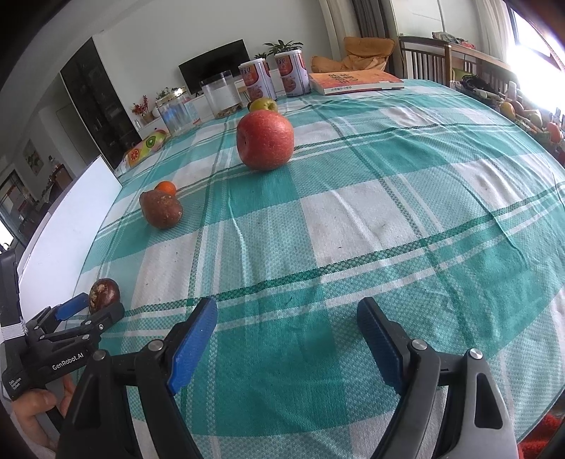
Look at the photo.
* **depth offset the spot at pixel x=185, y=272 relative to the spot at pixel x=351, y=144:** -6.5 centimetres.
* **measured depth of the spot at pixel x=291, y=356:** 10.9 centimetres.
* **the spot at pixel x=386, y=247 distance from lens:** 13.8 centimetres.
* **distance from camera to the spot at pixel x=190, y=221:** 21.5 centimetres.
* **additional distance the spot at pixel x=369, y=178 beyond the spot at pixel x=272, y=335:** 6.6 centimetres.
